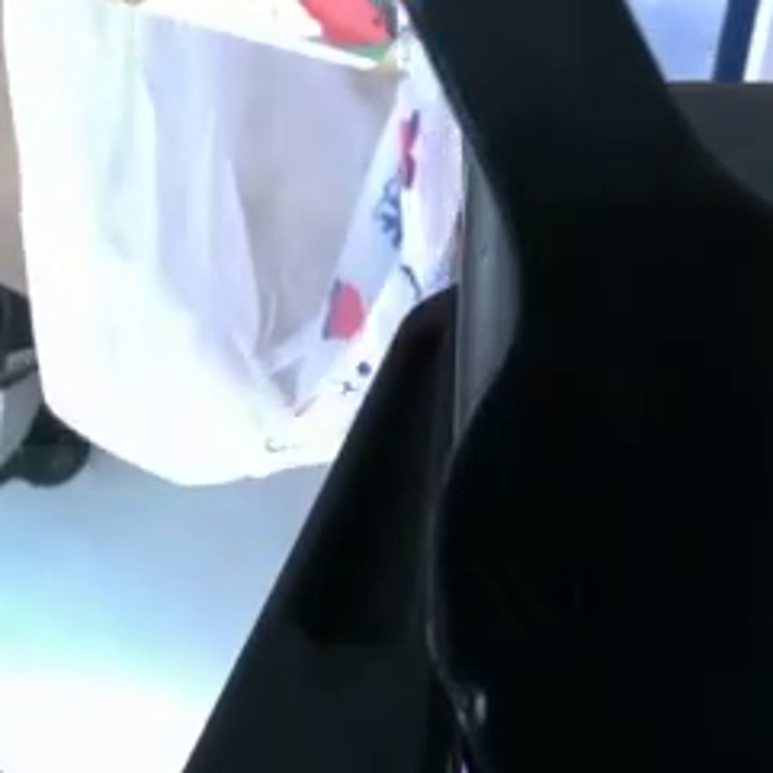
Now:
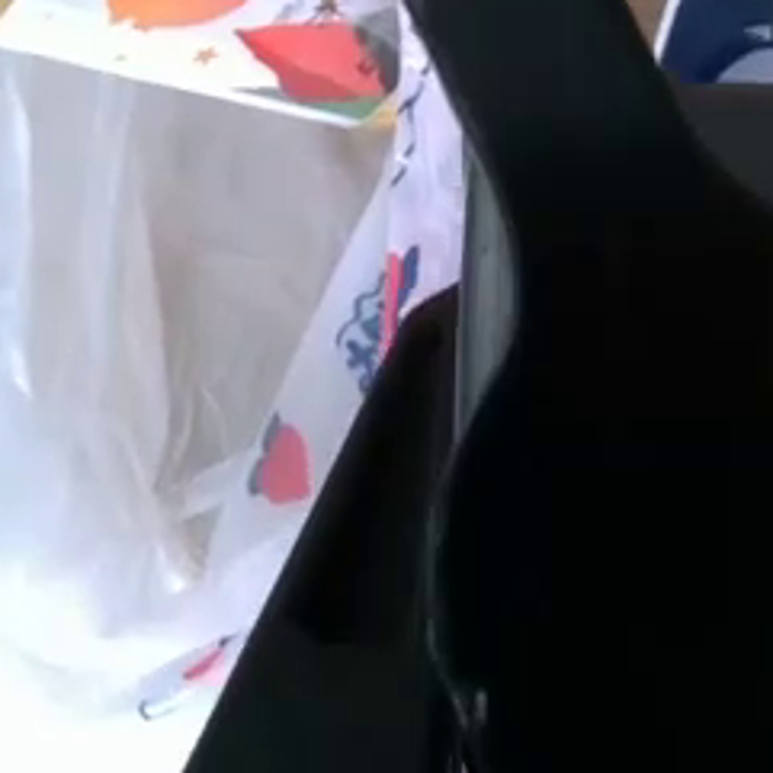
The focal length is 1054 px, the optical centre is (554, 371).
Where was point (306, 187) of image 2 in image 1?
[342, 116]
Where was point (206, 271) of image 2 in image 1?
[278, 202]
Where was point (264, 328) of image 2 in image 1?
[322, 231]
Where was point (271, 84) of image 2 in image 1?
[317, 33]
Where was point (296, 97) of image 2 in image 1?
[333, 43]
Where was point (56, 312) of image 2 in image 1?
[177, 235]
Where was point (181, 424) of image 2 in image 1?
[269, 312]
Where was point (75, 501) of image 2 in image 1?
[201, 363]
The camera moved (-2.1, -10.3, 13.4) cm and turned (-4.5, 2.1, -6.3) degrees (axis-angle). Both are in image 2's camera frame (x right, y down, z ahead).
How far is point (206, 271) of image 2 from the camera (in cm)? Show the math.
Same point in image 1: (278, 202)
Lens distortion: small
With the camera's turn undone = (278, 202) rotated by (4.5, -2.1, 6.3) degrees = (257, 81)
Shift in y = 81 - 271 = -190 px
Pixels from centre = 81 - 371 = -290 px
Depth = (focal length * move down - pixels from centre * move ahead) / shift = (1054 * (-10.3) - (-290) * 13.4) / (-190) = (-10856.2 - (-3886)) / (-190) = -6970.2 / (-190) = 36.7 cm
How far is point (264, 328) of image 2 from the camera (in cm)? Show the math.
Same point in image 1: (322, 231)
Lens distortion: small
With the camera's turn undone = (322, 231) rotated by (4.5, -2.1, 6.3) degrees = (299, 117)
Shift in y = 117 - 328 = -211 px
Pixels from centre = 117 - 371 = -254 px
Depth = (focal length * move down - pixels from centre * move ahead) / shift = (1054 * (-10.3) - (-254) * 13.4) / (-211) = (-10856.2 - (-3403.6)) / (-211) = -7452.6 / (-211) = 35.3 cm
